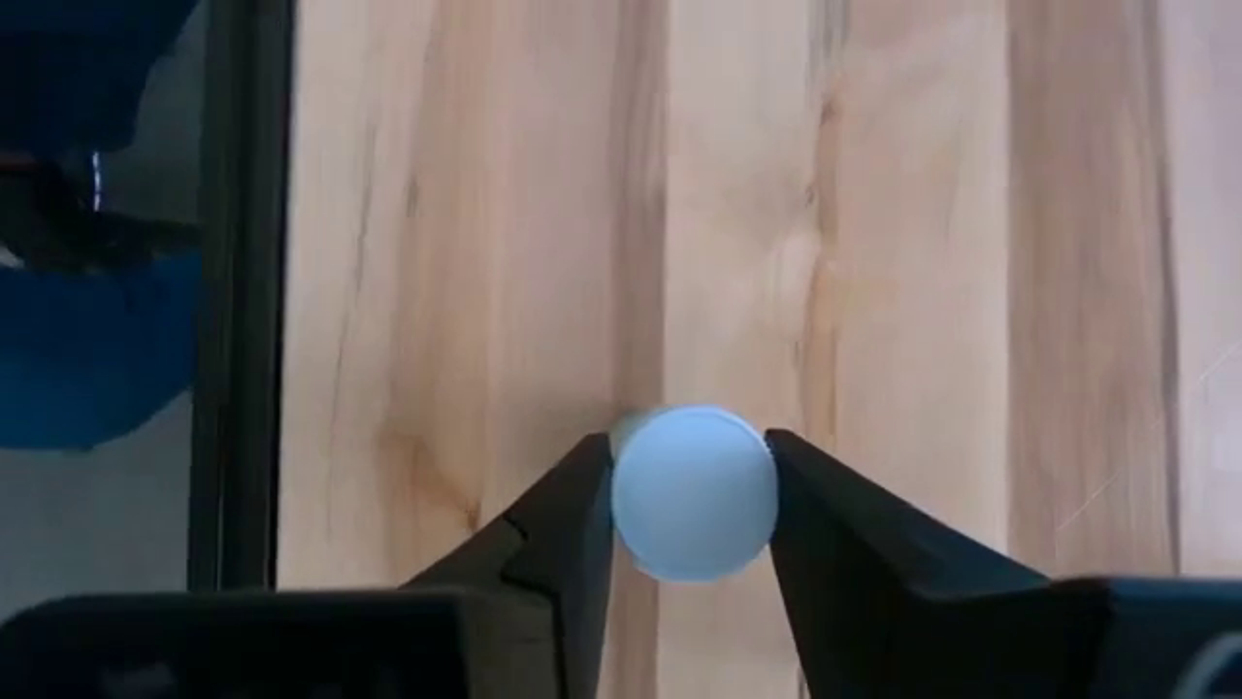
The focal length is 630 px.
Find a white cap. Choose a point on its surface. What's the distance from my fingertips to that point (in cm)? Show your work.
Where the fingertips would meet: at (695, 456), depth ~ 10.9 cm
White cap: at (695, 466), depth ~ 9.2 cm
Forward = object depth - fingertip depth = 9.2 - 10.9 = -1.7 cm
Right of the fingertips ~ -0.2 cm
Down from the fingertips ~ -0.1 cm
Distance = sqrt(forward**2 + right**2 + down**2) = sqrt((-1.7)**2 + (-0.2)**2 + (-0.1)**2) = 1.7 cm
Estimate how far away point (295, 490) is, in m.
0.155
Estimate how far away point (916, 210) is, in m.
0.159
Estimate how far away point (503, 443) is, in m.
0.156
